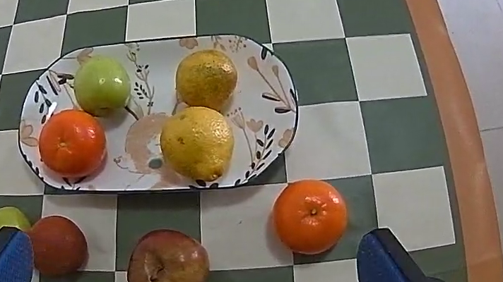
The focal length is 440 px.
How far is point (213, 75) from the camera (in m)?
0.372
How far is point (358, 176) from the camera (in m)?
0.372
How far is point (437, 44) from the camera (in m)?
0.410
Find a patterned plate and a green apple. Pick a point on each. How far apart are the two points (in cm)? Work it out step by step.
Patterned plate: at (261, 112), depth ≈ 40.4 cm
Green apple: at (99, 80), depth ≈ 39.6 cm
Offset in the image plane ≈ 15.2 cm
Depth offset = 40.4 - 39.6 = 0.8 cm
Total distance = sqrt(offset in the image plane^2 + depth offset^2) = sqrt(15.2^2 + 0.8^2) = 15.2 cm
